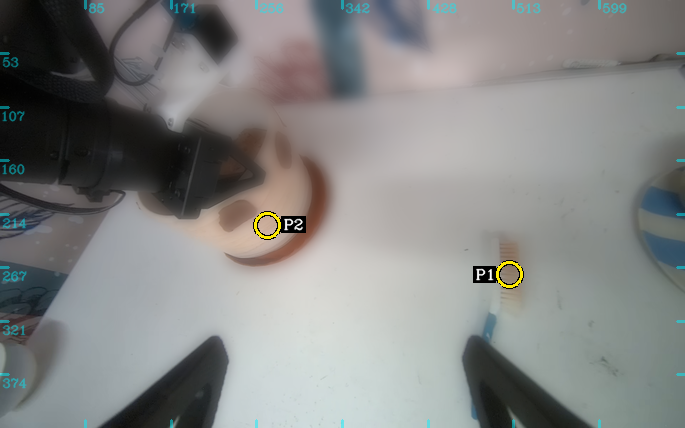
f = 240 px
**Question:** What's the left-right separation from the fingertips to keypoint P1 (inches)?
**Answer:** right: 7.8

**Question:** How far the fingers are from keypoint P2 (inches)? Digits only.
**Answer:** 10.0

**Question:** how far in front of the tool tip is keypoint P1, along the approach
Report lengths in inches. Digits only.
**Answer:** 6.5

